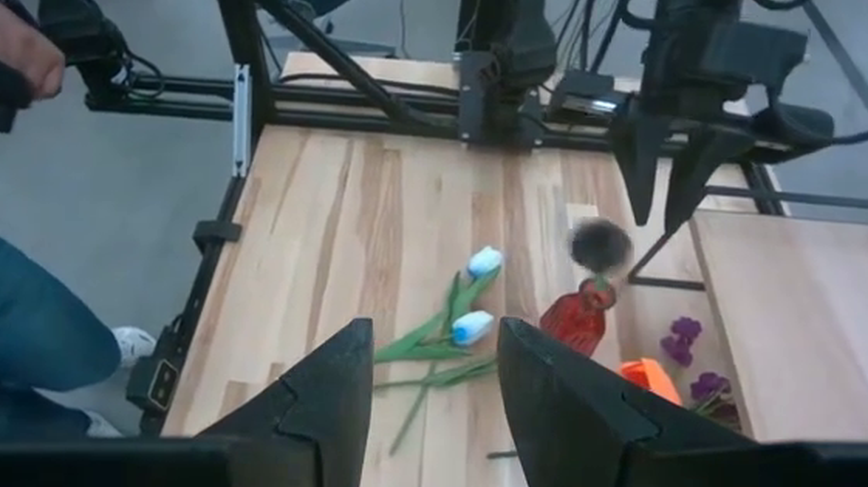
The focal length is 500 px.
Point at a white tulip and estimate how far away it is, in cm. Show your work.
Position in the image: (471, 326)
Edge pixels: (452, 340), (490, 314)
Apparent span = sqrt((490 - 452)**2 + (340 - 314)**2) = 46 px
Real span ~ 5.2 cm
Distance = focal length * real span / apparent span = 500 * 5.2 / 46 = 56.5 cm
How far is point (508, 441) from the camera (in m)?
0.52
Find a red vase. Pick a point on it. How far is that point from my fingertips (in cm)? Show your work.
Where the fingertips would meet: at (437, 335), depth ~ 10.9 cm
Red vase: at (574, 322), depth ~ 52.7 cm
Forward = object depth - fingertip depth = 52.7 - 10.9 = 41.8 cm
Right of the fingertips ~ 18.5 cm
Down from the fingertips ~ 5.8 cm
Straight-line distance = sqrt(forward**2 + right**2 + down**2) = sqrt(41.8**2 + 18.5**2 + 5.8**2) = 46.1 cm
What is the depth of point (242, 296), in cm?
61.0
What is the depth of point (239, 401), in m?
0.54
